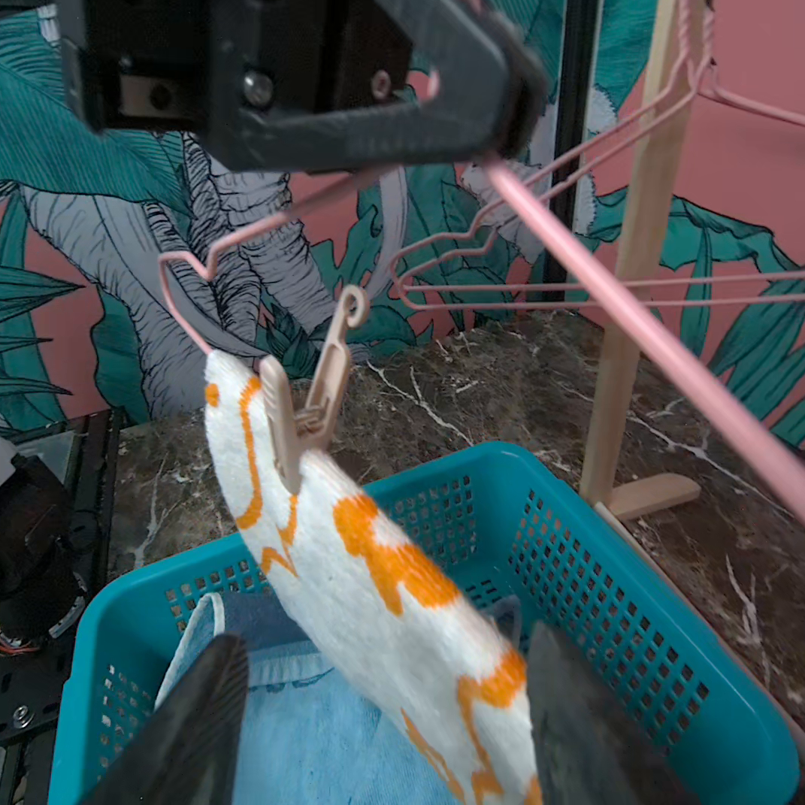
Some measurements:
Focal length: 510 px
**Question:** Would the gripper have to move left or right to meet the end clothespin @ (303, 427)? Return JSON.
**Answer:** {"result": "left"}

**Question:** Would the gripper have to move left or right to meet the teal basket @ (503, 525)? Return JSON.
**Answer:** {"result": "right"}

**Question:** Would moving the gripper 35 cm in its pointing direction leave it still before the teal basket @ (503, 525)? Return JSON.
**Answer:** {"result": false}

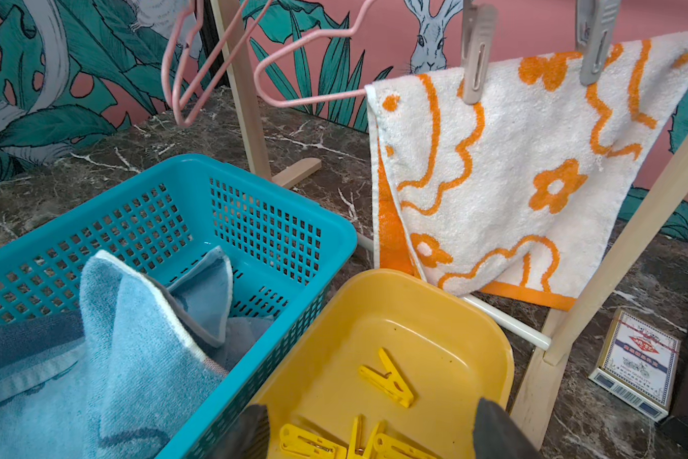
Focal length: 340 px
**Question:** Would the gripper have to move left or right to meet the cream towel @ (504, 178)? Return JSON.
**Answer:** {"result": "right"}

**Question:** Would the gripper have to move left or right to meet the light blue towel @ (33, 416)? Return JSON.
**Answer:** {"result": "left"}

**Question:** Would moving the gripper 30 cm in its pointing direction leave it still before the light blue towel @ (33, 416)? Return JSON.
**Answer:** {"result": false}

